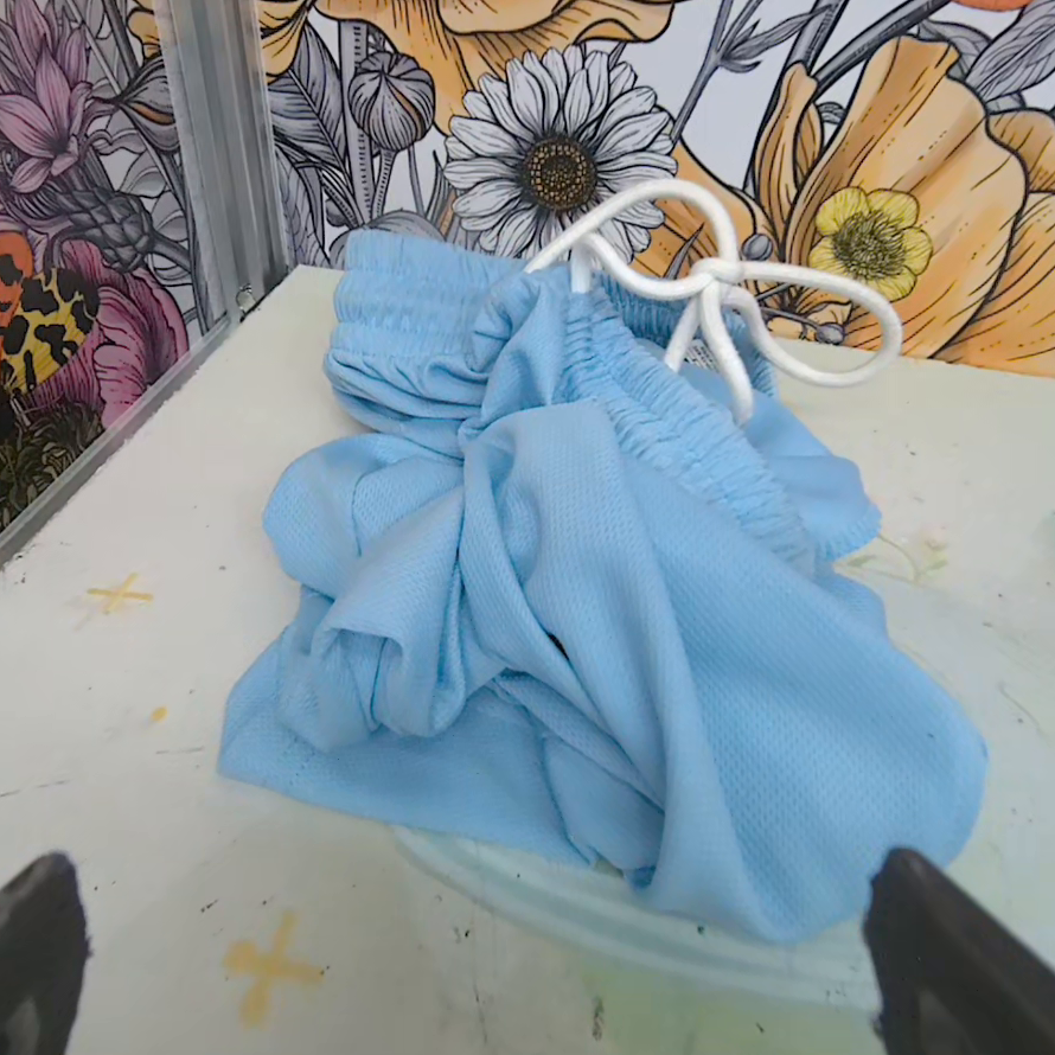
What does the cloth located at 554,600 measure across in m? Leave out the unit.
0.196
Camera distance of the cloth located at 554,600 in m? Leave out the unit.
0.198
